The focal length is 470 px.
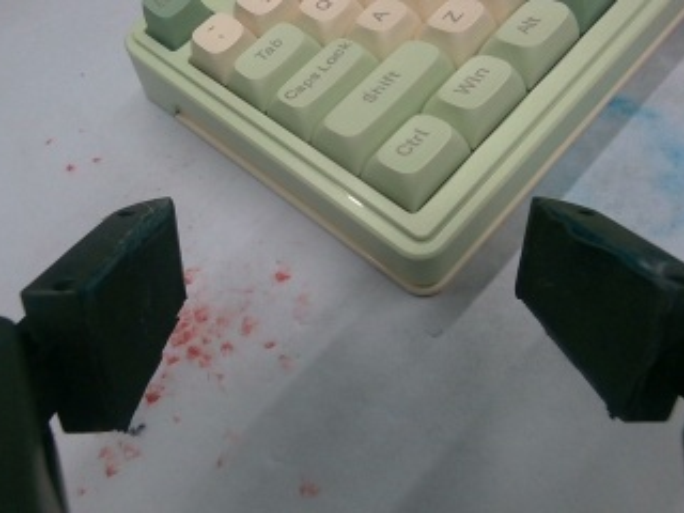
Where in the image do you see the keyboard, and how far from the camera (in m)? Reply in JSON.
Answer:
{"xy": [377, 118], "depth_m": 0.118}

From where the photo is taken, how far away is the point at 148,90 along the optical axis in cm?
18.3

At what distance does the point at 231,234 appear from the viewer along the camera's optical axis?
150mm

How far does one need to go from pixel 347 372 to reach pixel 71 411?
6.6cm

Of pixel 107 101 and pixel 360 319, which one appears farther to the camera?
pixel 107 101

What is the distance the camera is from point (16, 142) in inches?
7.87

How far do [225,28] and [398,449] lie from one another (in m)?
0.131

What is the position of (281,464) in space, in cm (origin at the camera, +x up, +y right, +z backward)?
(-5.2, -1.5, -11.4)

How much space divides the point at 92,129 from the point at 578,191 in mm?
185

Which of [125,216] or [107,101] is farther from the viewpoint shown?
[107,101]

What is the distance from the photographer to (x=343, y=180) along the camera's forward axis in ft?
0.396

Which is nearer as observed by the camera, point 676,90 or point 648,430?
point 648,430

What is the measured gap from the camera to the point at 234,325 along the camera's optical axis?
135mm

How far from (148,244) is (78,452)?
0.080 m

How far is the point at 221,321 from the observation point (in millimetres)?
137

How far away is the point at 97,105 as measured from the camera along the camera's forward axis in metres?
0.198

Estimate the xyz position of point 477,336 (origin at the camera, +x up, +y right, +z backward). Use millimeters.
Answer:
(-20, 34, -118)

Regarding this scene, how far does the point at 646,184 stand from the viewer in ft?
0.413
